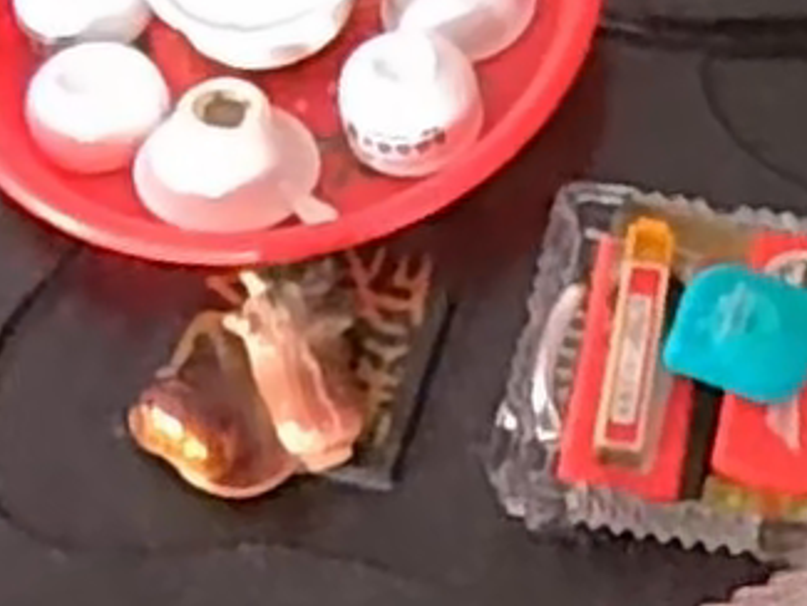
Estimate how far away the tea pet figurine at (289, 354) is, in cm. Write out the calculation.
Opposite edges: (129, 407), (418, 407)
Real span ≈ 10.2 cm
Apparent span = 418 - 129 = 289 px
Focal length ≈ 1740 px
Distance = focal length * real span / apparent span = 1740 * 10.2 / 289 = 61.4 cm
